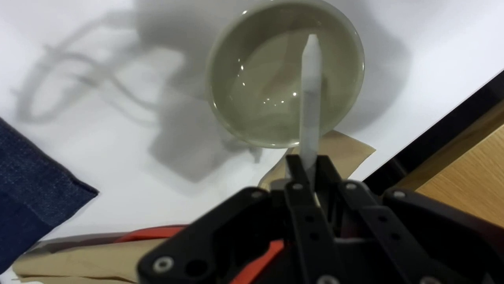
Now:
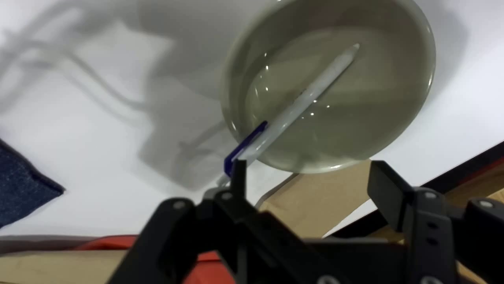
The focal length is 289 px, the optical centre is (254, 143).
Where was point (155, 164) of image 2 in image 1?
[168, 161]
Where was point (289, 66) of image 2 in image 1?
[261, 66]
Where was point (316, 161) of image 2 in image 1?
[291, 138]
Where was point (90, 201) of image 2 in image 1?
[119, 199]
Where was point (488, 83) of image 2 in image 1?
[430, 57]
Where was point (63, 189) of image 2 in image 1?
[97, 191]
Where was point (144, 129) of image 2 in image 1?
[154, 130]
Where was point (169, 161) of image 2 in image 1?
[179, 157]
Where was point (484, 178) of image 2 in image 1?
[457, 141]
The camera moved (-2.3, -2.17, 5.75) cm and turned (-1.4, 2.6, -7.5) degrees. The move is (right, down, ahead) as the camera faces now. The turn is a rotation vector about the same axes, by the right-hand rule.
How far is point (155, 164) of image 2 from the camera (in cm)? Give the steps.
Same point in image 1: (168, 161)
Lens distortion: small
With the camera's turn undone = (168, 161) rotated by (1.4, -2.6, 7.5) degrees = (152, 142)
Parallax in y = 142 - 164 = -22 px
Pixels from centre = 142 - 143 = -1 px
Depth = (focal length * move down - pixels from centre * move ahead) / parallax = (289 * (-2.17) - (-1) * 5.75) / (-22) = (-627.13 - (-5.75)) / (-22) = -621.38 / (-22) = 28.2 cm
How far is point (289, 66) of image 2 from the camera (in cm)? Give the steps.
Same point in image 1: (261, 66)
Lens distortion: small
With the camera's turn undone = (261, 66) rotated by (1.4, -2.6, 7.5) degrees = (258, 59)
Parallax in x = 258 - 289 = -31 px
Pixels from centre = 258 - 254 = 4 px
Depth = (focal length * move right - pixels from centre * move ahead) / parallax = (289 * (-2.3) - 4 * 5.75) / (-31) = (-664.7 - 23) / (-31) = -687.7 / (-31) = 22.2 cm
